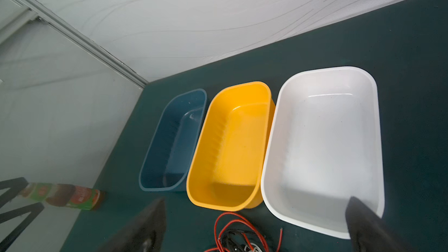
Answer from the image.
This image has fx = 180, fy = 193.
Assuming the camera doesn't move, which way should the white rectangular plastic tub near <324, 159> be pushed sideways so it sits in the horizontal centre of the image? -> left
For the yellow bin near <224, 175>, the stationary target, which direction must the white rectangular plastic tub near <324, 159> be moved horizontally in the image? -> left
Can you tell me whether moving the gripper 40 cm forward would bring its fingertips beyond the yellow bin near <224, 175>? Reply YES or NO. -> YES
